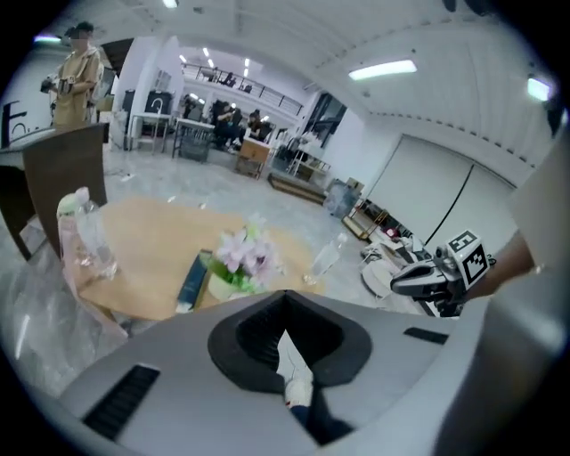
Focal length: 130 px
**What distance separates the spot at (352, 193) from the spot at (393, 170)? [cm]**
I get 117 cm.

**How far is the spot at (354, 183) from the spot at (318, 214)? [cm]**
153 cm or so.

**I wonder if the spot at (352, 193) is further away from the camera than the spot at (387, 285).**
Yes.

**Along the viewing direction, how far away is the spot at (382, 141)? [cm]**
Its depth is about 251 cm.

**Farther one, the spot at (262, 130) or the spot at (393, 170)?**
Farther: the spot at (262, 130)

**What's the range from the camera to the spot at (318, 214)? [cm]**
That's 273 cm.

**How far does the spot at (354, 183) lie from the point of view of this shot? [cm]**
Its depth is about 319 cm.

